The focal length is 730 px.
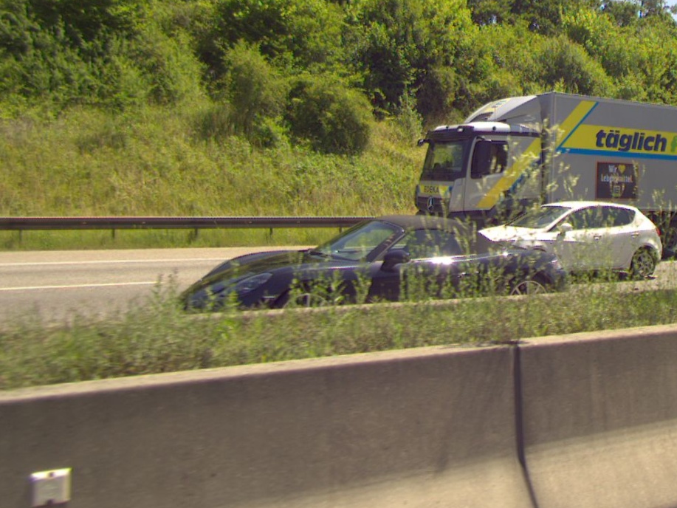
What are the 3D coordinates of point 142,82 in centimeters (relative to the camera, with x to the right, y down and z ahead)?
(-698, -610, 2828)

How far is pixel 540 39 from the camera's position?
37.5m

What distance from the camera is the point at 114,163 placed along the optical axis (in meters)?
24.7

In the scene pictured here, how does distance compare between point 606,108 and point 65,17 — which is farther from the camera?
point 65,17

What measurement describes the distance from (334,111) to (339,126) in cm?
61

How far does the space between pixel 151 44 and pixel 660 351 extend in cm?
2810

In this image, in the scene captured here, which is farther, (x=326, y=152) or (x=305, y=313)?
(x=326, y=152)

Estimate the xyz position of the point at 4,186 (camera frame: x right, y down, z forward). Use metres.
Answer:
(-9.09, -1.90, 22.60)

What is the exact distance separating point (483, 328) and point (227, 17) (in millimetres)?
31015

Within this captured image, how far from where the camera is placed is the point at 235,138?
27169 millimetres

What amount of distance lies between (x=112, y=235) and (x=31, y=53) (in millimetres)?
11215

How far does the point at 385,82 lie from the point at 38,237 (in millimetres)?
18283

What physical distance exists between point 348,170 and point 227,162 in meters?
4.19

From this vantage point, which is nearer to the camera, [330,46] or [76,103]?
[76,103]

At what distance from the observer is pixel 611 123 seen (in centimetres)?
1633

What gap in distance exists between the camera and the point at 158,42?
29604 mm

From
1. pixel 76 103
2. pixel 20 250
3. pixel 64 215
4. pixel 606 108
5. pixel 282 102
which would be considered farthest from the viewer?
pixel 282 102

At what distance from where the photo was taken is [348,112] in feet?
93.3

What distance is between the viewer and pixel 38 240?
1920 cm

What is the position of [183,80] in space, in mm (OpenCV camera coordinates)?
(-5716, -6363, 28919)

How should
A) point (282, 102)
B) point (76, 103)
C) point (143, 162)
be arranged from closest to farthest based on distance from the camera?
1. point (143, 162)
2. point (76, 103)
3. point (282, 102)

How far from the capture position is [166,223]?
20707 mm

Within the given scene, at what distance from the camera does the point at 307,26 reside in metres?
32.0
